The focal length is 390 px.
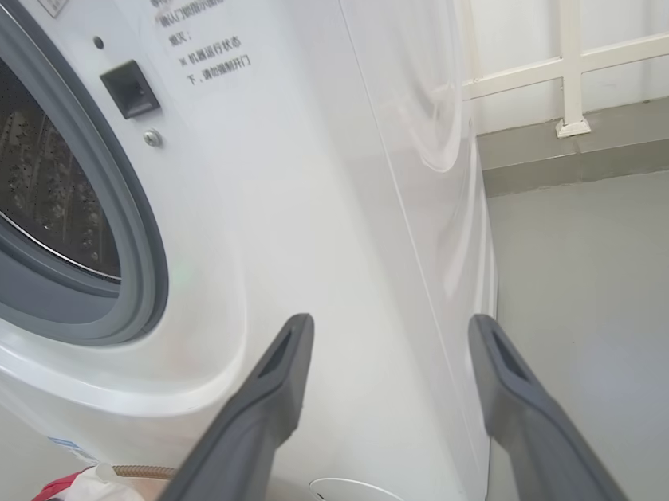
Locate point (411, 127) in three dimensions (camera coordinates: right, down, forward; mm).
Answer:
(44, -72, 224)

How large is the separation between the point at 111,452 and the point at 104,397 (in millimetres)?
132

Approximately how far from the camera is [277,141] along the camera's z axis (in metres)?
0.143

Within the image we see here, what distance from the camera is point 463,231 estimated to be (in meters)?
0.344

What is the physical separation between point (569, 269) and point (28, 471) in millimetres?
901

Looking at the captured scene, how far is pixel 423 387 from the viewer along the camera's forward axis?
20.9 cm

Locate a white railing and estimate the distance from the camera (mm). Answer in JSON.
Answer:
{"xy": [569, 55], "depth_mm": 672}

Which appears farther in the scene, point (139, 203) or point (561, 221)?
point (561, 221)

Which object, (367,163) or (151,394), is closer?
(367,163)

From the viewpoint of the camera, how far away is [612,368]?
413mm

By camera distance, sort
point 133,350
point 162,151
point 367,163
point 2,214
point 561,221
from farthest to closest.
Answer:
point 561,221 → point 2,214 → point 133,350 → point 162,151 → point 367,163

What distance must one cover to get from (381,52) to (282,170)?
0.086 metres

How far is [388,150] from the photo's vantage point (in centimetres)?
18.5

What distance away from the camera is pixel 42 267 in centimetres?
40.3

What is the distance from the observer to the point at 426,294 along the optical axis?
22.3cm

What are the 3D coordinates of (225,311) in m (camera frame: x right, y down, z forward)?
(-0.063, 0.035, 0.235)

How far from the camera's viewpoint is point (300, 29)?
0.125m

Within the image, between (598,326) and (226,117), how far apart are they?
1.679ft

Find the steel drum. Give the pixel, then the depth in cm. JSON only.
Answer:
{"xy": [4, 152], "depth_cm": 43.1}
